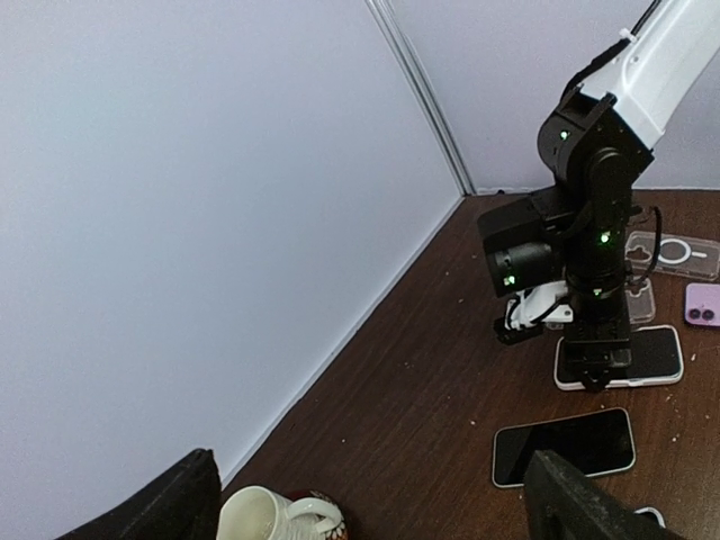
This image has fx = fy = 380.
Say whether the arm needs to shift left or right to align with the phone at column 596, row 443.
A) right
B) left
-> A
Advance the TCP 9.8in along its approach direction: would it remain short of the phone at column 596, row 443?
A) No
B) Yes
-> A
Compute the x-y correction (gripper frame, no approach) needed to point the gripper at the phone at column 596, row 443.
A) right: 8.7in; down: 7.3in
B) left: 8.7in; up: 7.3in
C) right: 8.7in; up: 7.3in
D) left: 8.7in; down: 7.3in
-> A
